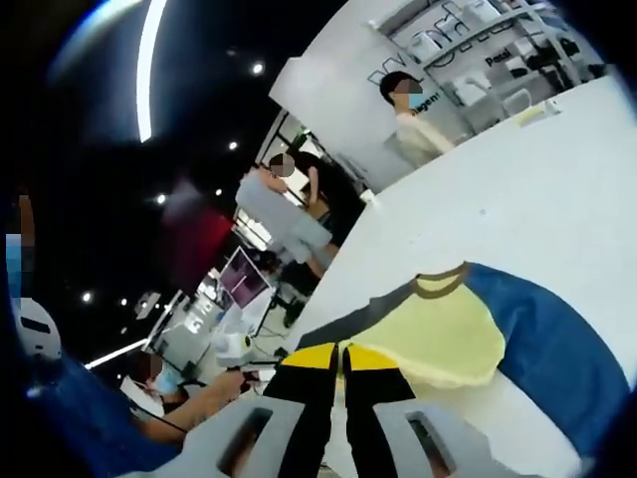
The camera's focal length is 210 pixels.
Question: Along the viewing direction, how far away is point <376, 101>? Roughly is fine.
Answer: 2.1 meters

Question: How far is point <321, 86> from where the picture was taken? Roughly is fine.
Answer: 2.1 meters

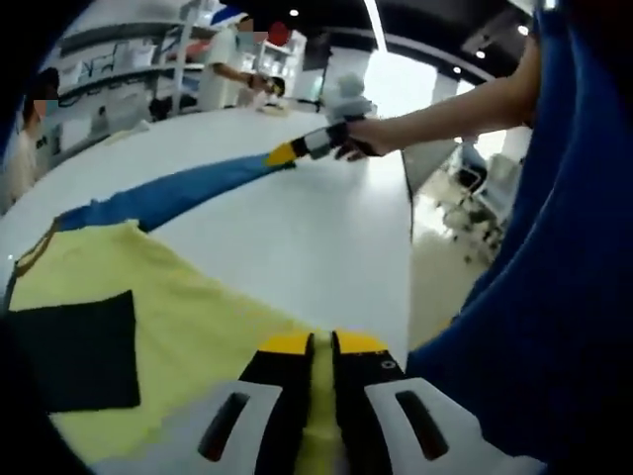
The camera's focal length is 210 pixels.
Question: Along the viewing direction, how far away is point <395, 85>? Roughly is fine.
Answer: 4.0 meters

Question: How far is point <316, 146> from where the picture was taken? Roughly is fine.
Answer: 0.3 meters

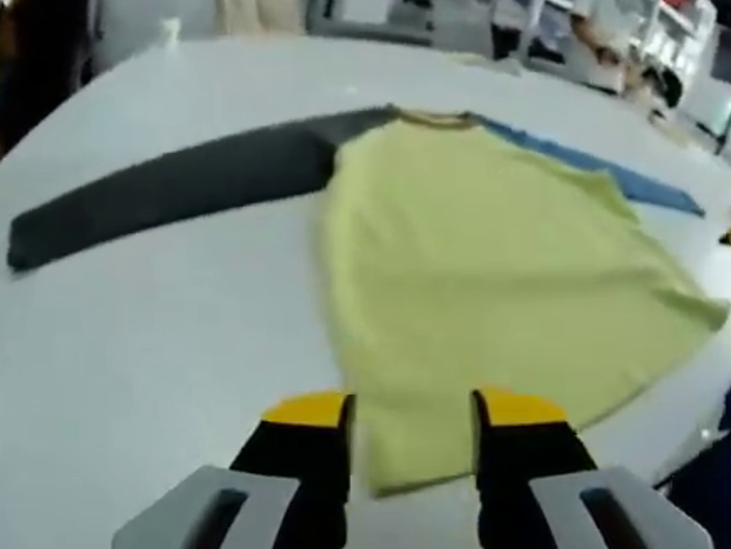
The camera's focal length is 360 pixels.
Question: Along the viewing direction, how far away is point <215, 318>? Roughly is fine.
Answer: 0.2 meters

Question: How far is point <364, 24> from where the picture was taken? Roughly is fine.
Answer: 1.9 meters

